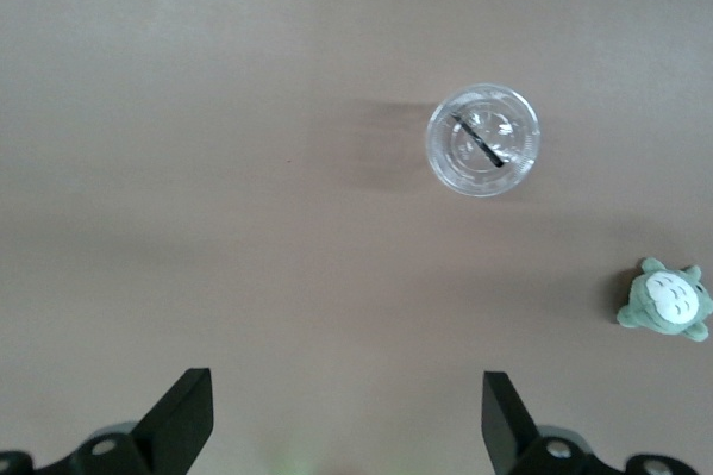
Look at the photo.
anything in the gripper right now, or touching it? No, nothing
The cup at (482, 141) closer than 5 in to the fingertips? No
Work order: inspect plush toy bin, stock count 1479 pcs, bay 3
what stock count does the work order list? 1479 pcs
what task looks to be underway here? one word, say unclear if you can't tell Unclear
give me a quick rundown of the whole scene Two dark gripper fingers are open at the bottom of the frame over a plain, light greyish-beige surface. A clear round container with a thin dark stick-like thing in it sits toward the top, and a small pale green plush toy with a white belly lies at the right edge.
